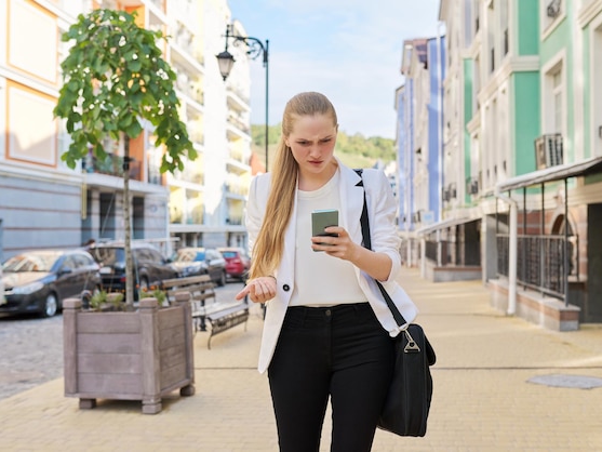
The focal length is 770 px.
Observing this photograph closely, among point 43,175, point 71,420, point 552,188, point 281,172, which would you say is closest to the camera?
point 281,172

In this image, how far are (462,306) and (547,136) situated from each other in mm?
4444

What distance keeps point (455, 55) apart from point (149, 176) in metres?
16.5

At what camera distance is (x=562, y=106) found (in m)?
18.0

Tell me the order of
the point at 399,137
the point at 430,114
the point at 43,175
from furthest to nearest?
the point at 399,137
the point at 430,114
the point at 43,175

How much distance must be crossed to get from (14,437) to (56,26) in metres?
25.0

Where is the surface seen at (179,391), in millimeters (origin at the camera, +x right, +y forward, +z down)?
(-1194, 7641, 1636)

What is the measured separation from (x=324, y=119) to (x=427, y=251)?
118 feet

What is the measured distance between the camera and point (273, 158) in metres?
3.02

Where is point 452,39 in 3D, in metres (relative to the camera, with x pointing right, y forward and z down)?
(7.01, 35.90, -8.64)

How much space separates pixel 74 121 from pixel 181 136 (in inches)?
43.8

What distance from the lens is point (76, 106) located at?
8.22m

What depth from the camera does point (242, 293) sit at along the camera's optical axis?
3.06 meters

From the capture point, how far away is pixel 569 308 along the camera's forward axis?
1226 cm

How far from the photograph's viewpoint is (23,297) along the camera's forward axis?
618 inches

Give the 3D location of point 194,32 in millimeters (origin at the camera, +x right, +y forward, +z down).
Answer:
(-7057, 51099, -12724)

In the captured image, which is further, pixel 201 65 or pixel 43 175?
pixel 201 65

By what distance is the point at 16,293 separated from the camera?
1568 cm

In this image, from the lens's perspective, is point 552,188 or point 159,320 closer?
point 159,320

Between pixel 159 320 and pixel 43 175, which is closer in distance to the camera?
pixel 159 320

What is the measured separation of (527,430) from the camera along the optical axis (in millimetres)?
6050

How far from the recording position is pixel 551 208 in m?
18.4

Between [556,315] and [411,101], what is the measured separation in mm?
51471
